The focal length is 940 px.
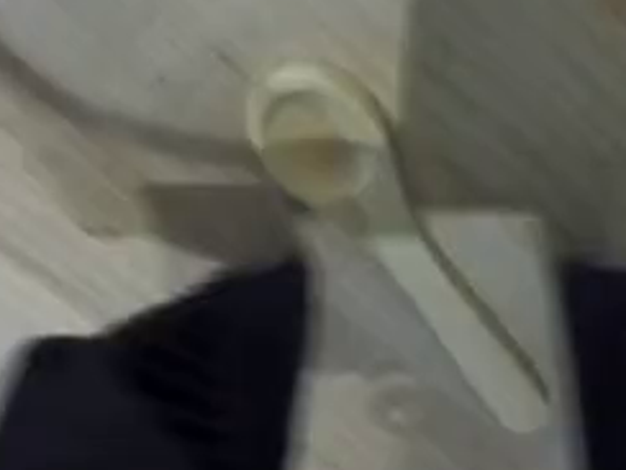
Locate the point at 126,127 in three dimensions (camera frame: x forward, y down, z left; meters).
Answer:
(0.192, -0.021, 0.036)

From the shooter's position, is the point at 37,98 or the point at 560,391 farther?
the point at 560,391

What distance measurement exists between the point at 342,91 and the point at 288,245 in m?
0.041

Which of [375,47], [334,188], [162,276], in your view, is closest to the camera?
[375,47]

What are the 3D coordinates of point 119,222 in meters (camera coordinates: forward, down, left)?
(0.207, -0.003, 0.041)

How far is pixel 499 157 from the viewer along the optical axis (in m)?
0.185

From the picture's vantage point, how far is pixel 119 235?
20.9cm

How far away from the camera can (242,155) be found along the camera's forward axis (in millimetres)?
193

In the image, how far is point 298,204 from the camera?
19.8 cm

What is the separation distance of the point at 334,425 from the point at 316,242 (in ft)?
0.194

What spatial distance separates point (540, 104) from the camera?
176mm

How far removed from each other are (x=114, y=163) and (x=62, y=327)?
5.2 cm

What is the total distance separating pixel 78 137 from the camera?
19.5 centimetres

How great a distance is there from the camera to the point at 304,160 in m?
0.191

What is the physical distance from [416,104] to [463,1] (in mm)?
23

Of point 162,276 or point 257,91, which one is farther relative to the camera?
point 162,276

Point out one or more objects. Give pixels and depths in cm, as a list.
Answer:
- spoon (363, 209): 19.7 cm

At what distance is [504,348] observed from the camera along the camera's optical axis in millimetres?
215
